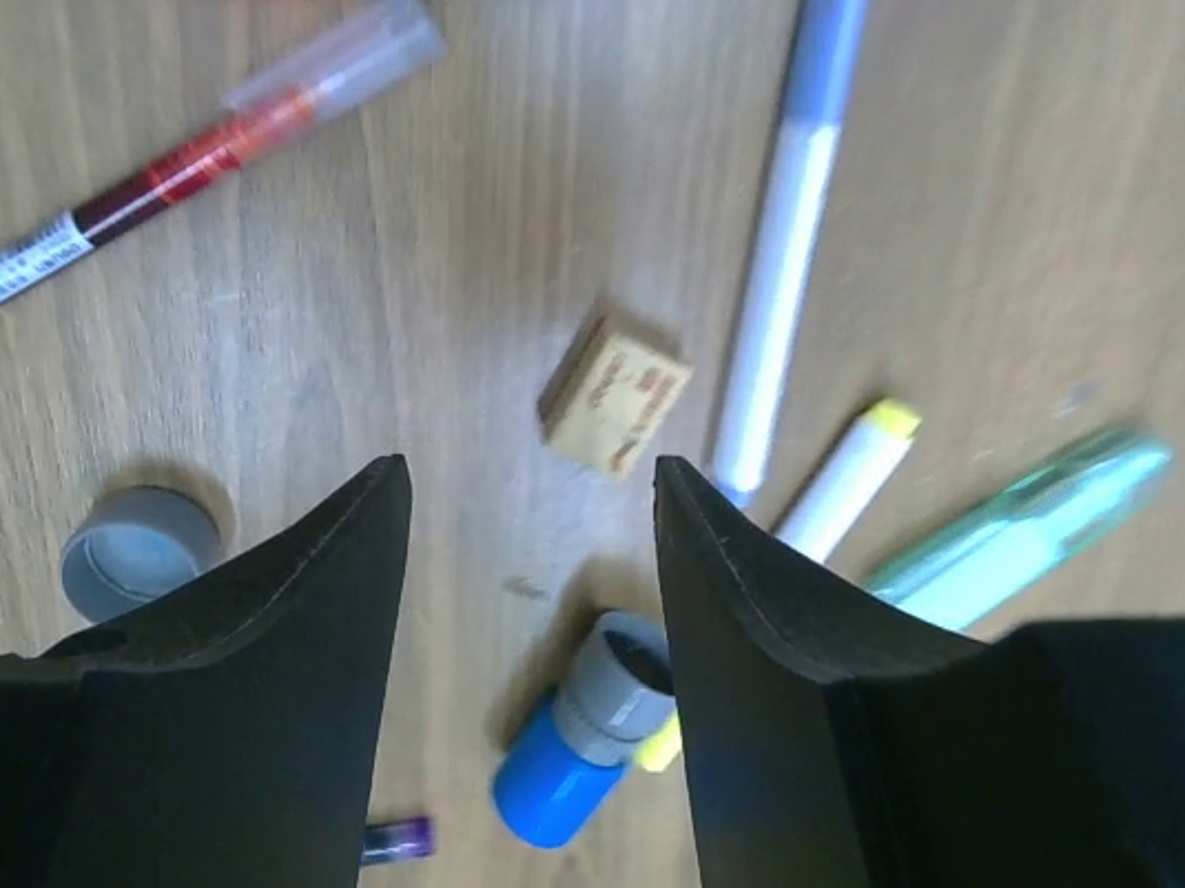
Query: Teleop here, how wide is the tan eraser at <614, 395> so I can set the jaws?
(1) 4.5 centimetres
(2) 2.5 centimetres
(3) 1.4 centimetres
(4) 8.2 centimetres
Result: 2
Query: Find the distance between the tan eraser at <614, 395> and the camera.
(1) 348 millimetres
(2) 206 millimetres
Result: 2
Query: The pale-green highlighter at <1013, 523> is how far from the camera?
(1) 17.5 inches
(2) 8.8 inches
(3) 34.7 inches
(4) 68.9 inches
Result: 2
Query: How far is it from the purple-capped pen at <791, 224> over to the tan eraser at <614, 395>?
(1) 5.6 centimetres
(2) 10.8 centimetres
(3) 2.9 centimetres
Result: 1
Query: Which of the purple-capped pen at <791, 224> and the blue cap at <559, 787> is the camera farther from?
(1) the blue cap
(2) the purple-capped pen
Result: 1
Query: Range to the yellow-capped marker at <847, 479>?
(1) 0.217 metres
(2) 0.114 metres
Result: 1
